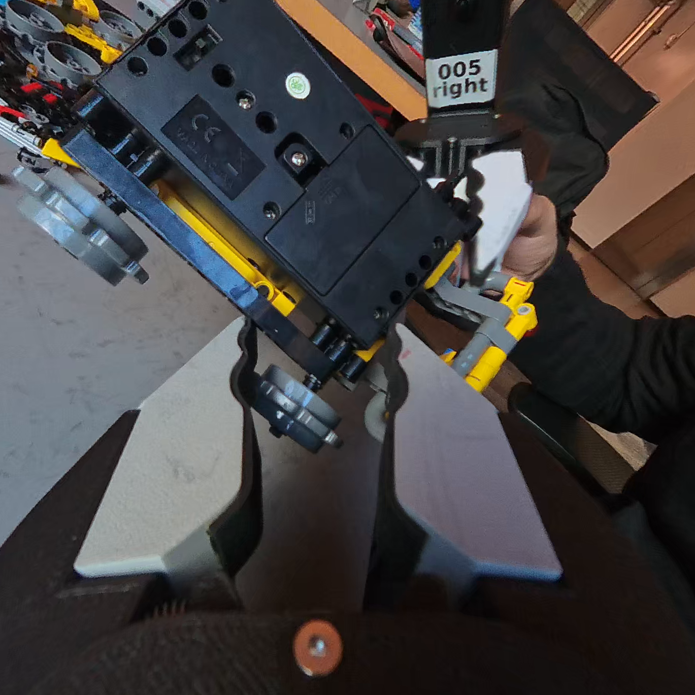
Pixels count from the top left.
Question: closest to cam between the surface at 92,110 and the surface at 372,162? Answer in a sentence.
Answer: Pretty sure it's the surface at 92,110.

Question: I'm trying to figure out if the surface at 681,643 or the surface at 58,460 is closer to the camera. Which? Answer in a sentence.
Answer: The closer one is the surface at 681,643.

Question: Tell me the distance from the camera to the surface at 617,531. [mm] Answer in a sentence.
Answer: That's 70 millimeters.

Question: How far does the surface at 516,410 lie from the point of view of this shot (mm)? Answer in a sentence.
Answer: I'd say 452 millimeters.

Question: If I'm looking through this camera, how far away is the surface at 333,368 (mm)? Tell me briefly.
Answer: About 133 millimeters.

